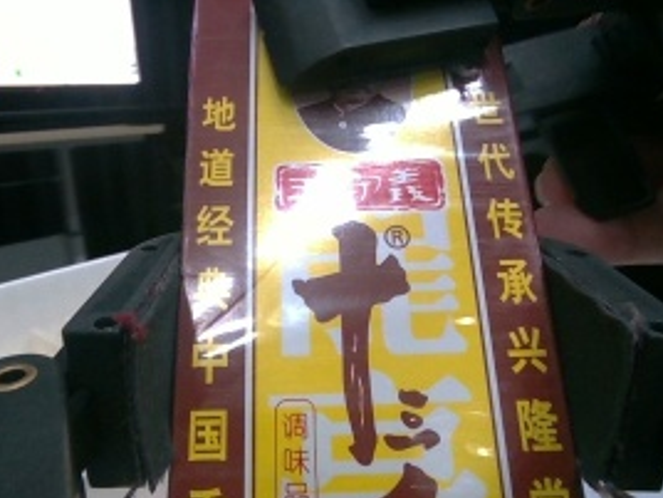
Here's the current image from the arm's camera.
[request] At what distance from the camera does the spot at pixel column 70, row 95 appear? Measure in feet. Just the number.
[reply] 5.2
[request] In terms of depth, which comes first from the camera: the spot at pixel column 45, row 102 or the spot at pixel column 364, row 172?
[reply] spot at pixel column 364, row 172
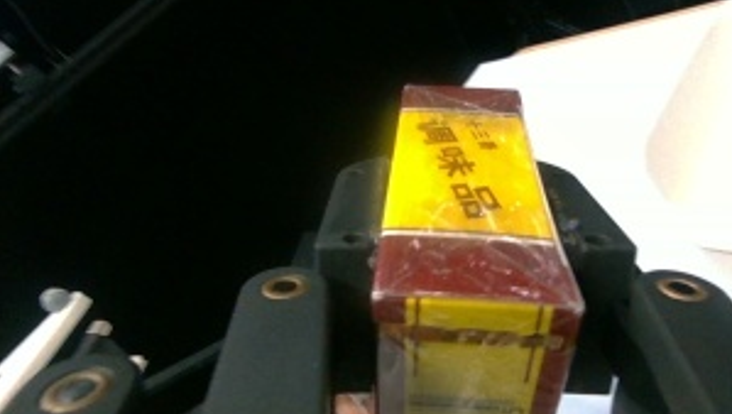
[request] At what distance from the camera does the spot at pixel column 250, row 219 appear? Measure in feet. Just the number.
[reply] 3.7
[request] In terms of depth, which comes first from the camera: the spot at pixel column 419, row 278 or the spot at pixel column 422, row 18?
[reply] spot at pixel column 419, row 278
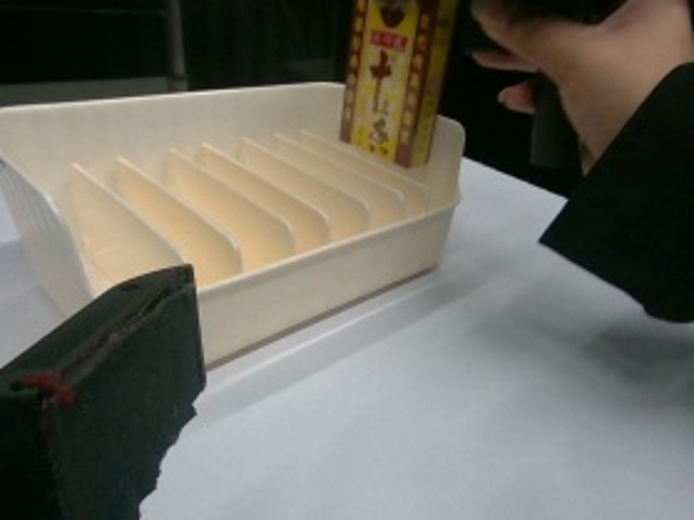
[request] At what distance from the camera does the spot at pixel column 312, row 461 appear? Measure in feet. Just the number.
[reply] 0.7
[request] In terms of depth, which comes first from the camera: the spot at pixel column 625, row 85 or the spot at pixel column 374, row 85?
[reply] spot at pixel column 625, row 85
